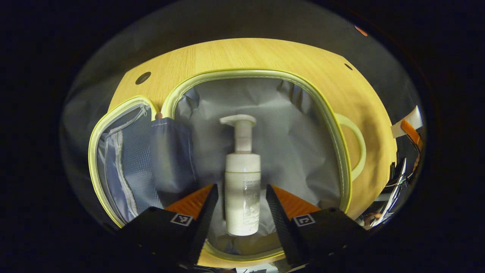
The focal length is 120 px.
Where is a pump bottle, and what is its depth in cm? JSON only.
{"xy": [242, 189], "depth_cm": 12.8}
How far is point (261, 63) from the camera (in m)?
0.262
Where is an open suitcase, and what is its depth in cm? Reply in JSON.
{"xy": [261, 74], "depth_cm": 15.8}
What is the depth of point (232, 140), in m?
0.185
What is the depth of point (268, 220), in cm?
15.7
